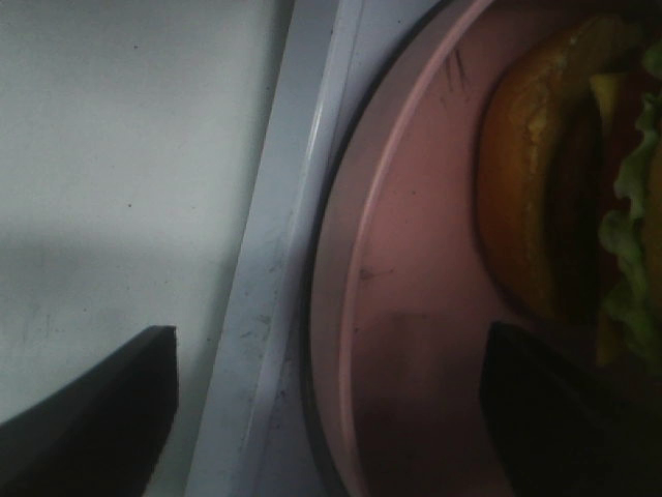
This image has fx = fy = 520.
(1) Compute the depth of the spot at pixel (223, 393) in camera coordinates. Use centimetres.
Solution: 15.6 cm
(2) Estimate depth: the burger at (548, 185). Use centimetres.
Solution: 17.2 cm
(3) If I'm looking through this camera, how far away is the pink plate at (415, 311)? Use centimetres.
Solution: 18.3 cm
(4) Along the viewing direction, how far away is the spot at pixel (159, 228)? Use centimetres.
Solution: 17.4 cm
